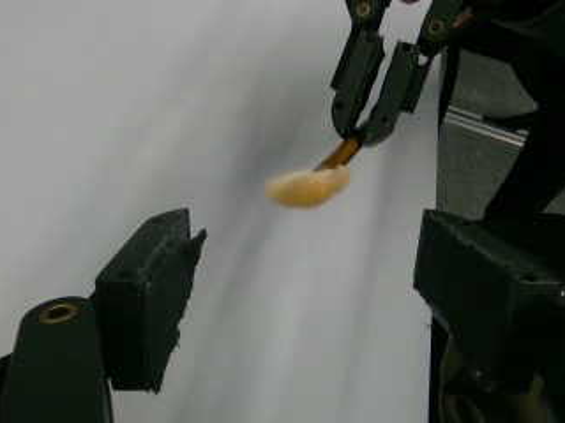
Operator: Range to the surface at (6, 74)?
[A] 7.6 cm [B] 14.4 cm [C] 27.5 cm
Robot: C
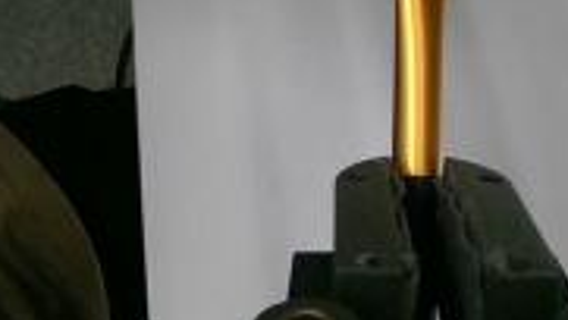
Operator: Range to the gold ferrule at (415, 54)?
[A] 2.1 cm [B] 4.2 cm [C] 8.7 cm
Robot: C
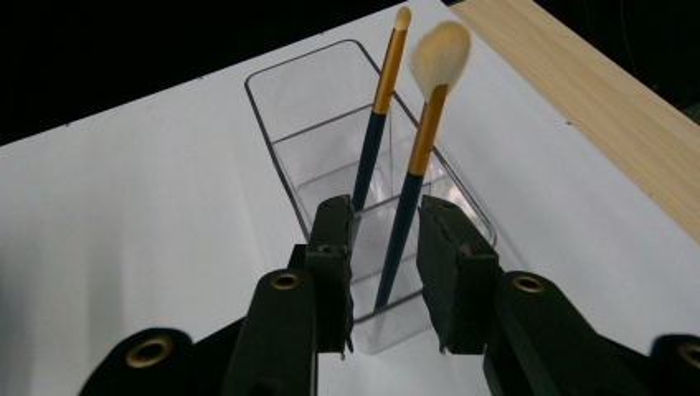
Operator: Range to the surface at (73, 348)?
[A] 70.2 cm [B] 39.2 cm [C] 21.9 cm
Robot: C
